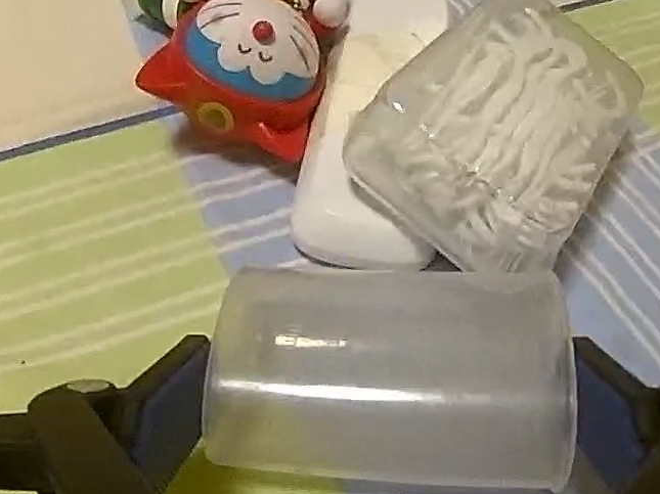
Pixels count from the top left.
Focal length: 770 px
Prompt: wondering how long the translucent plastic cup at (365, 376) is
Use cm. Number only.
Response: 6.6

